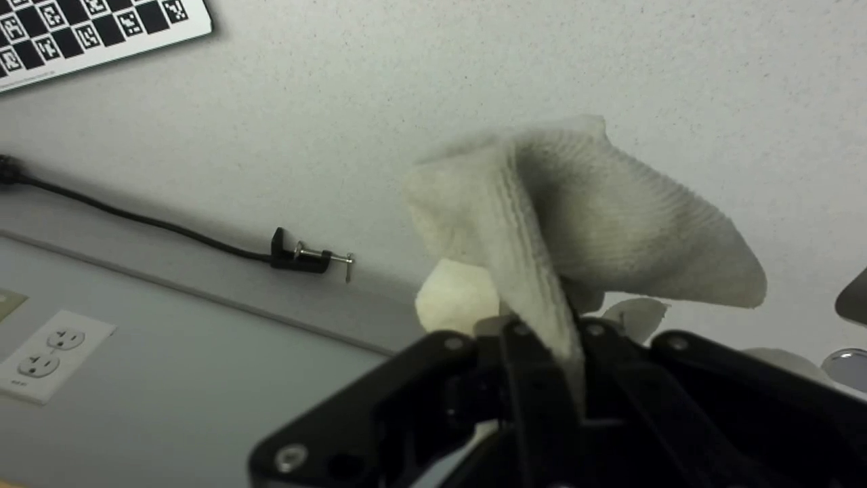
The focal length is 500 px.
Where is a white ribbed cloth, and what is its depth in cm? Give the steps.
Location: (639, 245)
Edge pixels: (519, 315), (646, 165)
Span in pixels = sqrt((646 - 519)^2 + (315 - 165)^2) = 197 px
Physical span ≈ 5.4 cm
Distance = focal length * physical span / span in pixels = 500 * 5.4 / 197 = 13.7 cm
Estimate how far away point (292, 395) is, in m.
0.615
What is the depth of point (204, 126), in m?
0.643
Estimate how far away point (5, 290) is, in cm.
61.3
